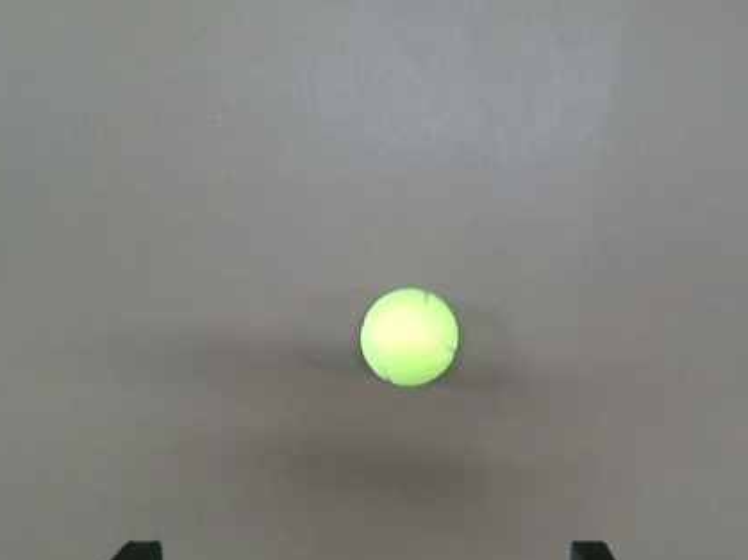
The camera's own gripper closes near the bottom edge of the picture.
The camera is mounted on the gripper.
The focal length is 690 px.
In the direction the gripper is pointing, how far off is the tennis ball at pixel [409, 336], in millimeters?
306

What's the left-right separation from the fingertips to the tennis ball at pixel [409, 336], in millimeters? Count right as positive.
8

